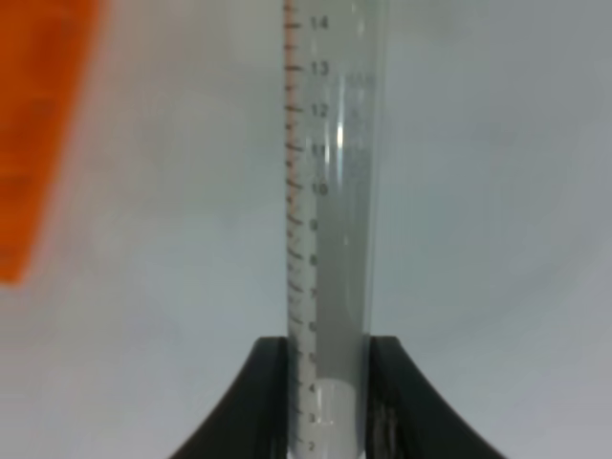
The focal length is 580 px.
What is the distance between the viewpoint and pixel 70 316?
0.210m

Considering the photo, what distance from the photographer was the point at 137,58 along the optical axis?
20.0cm

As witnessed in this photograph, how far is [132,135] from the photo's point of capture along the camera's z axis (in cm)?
20.4

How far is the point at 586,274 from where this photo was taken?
207 mm

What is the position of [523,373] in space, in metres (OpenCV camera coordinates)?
(0.077, 0.051, 0.211)

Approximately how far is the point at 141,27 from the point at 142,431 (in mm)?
143

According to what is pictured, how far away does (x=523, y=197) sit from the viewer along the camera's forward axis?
0.668 ft

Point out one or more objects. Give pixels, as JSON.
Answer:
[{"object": "clear graduated test tube", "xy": [330, 191]}]

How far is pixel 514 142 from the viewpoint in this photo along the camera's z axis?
0.201 meters

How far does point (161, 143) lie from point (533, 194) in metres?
0.130

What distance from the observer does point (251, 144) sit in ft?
0.664

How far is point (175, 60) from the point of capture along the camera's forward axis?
0.654ft

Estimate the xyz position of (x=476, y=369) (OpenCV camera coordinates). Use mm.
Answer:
(60, 50, 211)

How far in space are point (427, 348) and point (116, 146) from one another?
131 millimetres

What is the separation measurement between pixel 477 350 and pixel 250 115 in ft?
0.380
